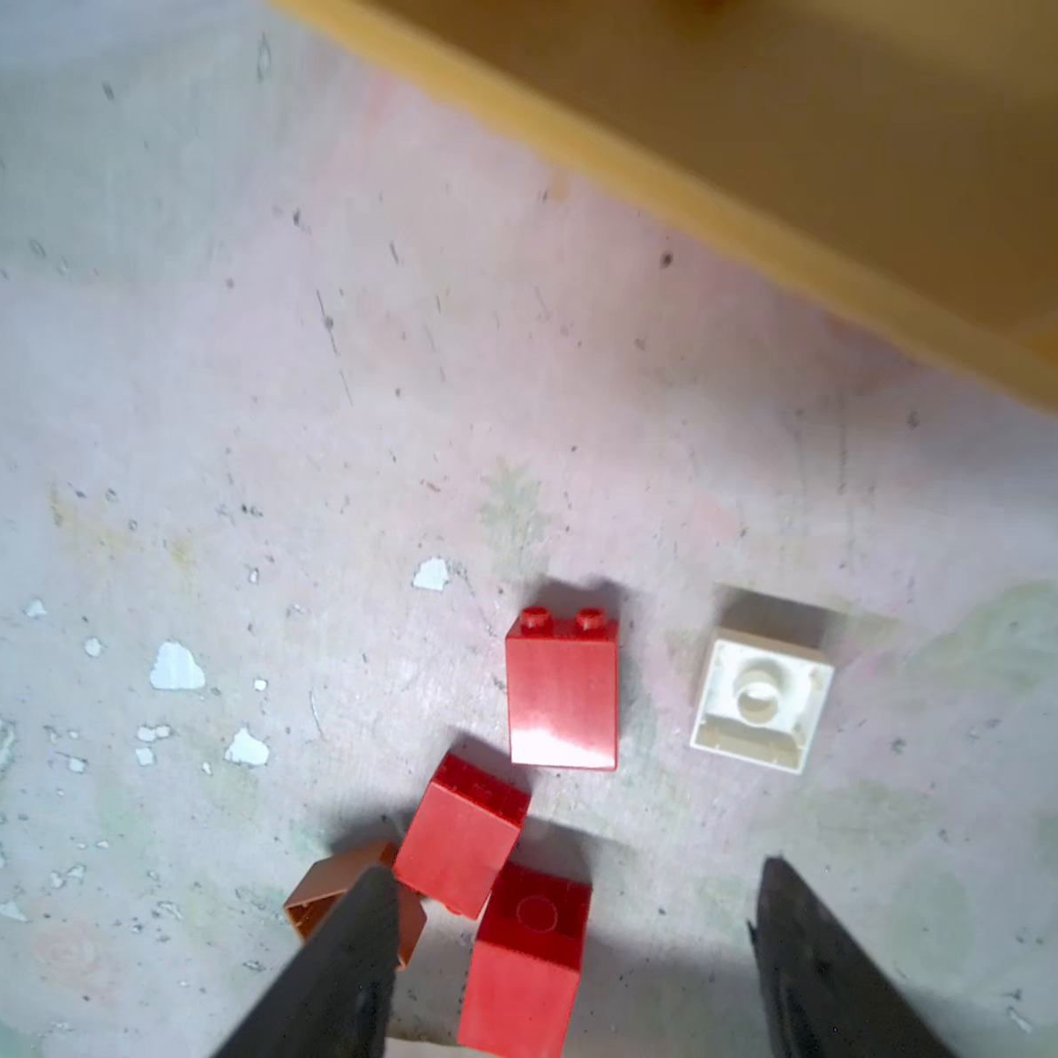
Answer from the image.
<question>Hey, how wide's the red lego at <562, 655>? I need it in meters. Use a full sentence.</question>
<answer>Edge to edge, the red lego at <562, 655> spans 0.032 m.</answer>
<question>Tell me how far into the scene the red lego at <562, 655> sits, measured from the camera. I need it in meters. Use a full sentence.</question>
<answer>Seen from the camera, the red lego at <562, 655> lies at a depth of 0.169 m.</answer>
